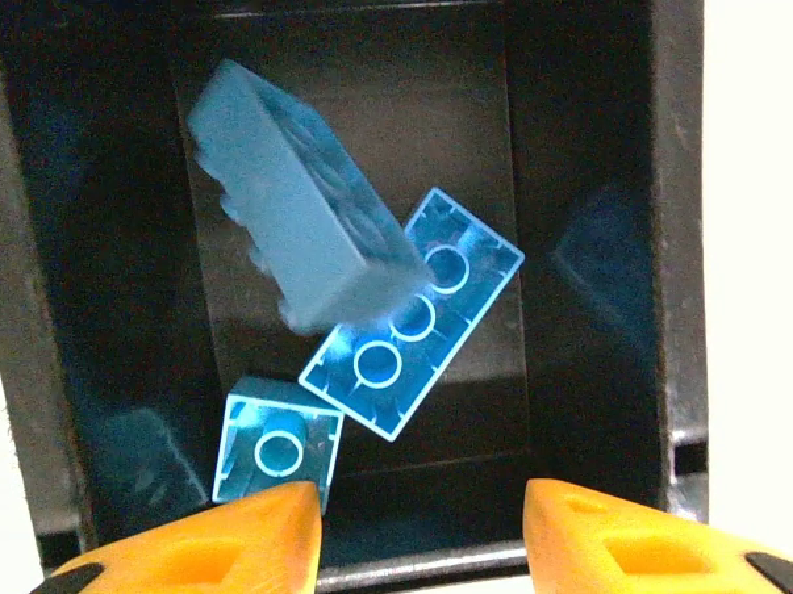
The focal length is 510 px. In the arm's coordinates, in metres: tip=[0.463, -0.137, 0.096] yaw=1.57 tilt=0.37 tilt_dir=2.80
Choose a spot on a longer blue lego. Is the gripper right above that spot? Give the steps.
Longer blue lego: pixel (343, 263)
Where the gripper would land: (399, 422)
Offset right in the picture ≈ -0.013 m
Offset up in the picture ≈ 0.044 m
Picture right, in the arm's axes = (cos(yaw), sin(yaw)) = (cos(1.57), sin(1.57)) = (0.001, 1.000)
Picture up, in the arm's axes = (-sin(yaw), cos(yaw)) = (-1.000, 0.001)
Move = offset right × picture right + offset up × picture up = -0.013 × (0.001, 1.000) + 0.044 × (-1.000, 0.001) = (-0.044, -0.013) m
Target = tip + move = (0.463, -0.137) + (-0.044, -0.013) = (0.419, -0.150) m
Length of the move = √((-0.044)² + (-0.013)²) = 0.046 m
Lined up (within 0.02 m)? 0.046 ≥ 0.02, so no
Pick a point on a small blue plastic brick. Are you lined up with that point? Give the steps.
Small blue plastic brick: pixel (375, 371)
Where the gripper would land: (399, 422)
Offset right in the picture ≈ -0.006 m
Offset up in the picture ≈ 0.014 m
Picture right, in the arm's axes = (cos(yaw), sin(yaw)) = (cos(1.57), sin(1.57)) = (0.001, 1.000)
Picture up, in the arm's axes = (-sin(yaw), cos(yaw)) = (-1.000, 0.001)
Move = offset right × picture right + offset up × picture up = -0.006 × (0.001, 1.000) + 0.014 × (-1.000, 0.001) = (-0.014, -0.006) m
Target = tip + move = (0.463, -0.137) + (-0.014, -0.006) = (0.449, -0.143) m
Length of the move = √((-0.014)² + (-0.006)²) = 0.015 m
Lined up (within 0.02 m)? 0.015 < 0.02, so yes
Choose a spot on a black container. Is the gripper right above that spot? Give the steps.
Black container: pixel (133, 308)
Where the gripper would land: (399, 422)
Offset right in the picture ≈ -0.058 m
Offset up in the picture ≈ 0.035 m
Picture right, in the arm's axes = (cos(yaw), sin(yaw)) = (cos(1.57), sin(1.57)) = (0.001, 1.000)
Picture up, in the arm's axes = (-sin(yaw), cos(yaw)) = (-1.000, 0.001)
Move = offset right × picture right + offset up × picture up = -0.058 × (0.001, 1.000) + 0.035 × (-1.000, 0.001) = (-0.035, -0.058) m
Target = tip + move = (0.463, -0.137) + (-0.035, -0.058) = (0.428, -0.195) m
Length of the move = √((-0.035)² + (-0.058)²) = 0.068 m
Lined up (within 0.02 m)? 0.068 ≥ 0.02, so no
